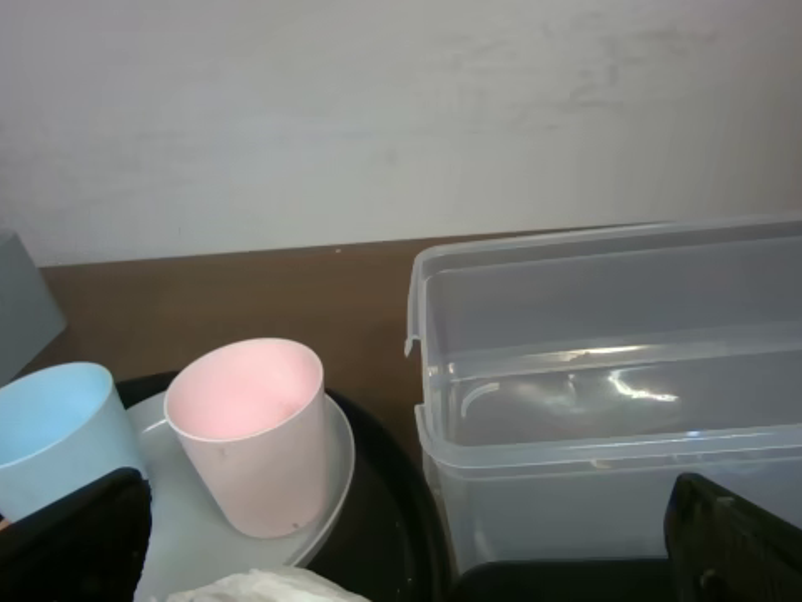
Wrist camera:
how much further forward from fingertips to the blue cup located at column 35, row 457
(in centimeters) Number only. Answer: 11.3
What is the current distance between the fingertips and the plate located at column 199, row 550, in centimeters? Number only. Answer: 24.3
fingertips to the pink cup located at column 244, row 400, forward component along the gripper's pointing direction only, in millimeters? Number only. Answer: 174
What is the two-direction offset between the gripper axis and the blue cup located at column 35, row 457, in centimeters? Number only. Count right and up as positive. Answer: [-16.3, -9.0]
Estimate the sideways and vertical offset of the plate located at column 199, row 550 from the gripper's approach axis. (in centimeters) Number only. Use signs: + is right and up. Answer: [-11.0, -17.0]
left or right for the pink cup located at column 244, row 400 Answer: left
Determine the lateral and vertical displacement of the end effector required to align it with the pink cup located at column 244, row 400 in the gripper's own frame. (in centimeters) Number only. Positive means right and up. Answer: [-8.9, -10.2]
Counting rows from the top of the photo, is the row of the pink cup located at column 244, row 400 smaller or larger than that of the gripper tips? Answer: smaller
